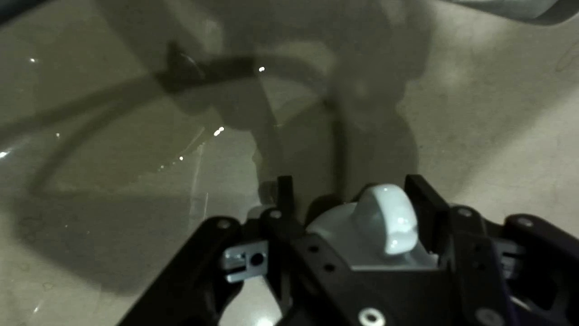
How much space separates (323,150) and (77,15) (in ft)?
0.417

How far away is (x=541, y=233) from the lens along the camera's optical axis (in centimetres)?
10.8

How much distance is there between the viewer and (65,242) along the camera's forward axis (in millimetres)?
182

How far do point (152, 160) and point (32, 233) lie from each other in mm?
77

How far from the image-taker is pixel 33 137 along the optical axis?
0.512 ft

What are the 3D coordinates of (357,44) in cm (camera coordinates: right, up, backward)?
(3.2, 5.8, -16.0)

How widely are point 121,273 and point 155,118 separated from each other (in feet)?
0.326

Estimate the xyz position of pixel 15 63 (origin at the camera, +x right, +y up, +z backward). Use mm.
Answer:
(-118, 43, -142)

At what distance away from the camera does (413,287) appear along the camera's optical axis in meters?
0.089

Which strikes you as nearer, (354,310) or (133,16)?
(354,310)

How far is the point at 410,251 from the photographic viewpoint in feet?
0.460

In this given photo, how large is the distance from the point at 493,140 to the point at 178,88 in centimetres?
17.8

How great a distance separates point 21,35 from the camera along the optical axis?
138 millimetres

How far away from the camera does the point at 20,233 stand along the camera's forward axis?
0.175 metres

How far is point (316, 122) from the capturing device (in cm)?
17.5

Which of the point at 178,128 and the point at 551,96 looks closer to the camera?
the point at 178,128

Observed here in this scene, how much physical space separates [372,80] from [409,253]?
86mm

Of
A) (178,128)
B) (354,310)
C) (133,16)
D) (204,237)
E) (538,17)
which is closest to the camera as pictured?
(354,310)

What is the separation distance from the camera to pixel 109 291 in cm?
20.0

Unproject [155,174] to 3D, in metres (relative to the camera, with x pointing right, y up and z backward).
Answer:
(-0.071, -0.006, -0.173)

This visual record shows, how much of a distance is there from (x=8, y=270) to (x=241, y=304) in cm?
13.3

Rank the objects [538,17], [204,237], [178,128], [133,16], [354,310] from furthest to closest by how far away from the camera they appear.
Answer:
[538,17]
[178,128]
[133,16]
[204,237]
[354,310]

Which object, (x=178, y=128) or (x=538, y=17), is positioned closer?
(x=178, y=128)
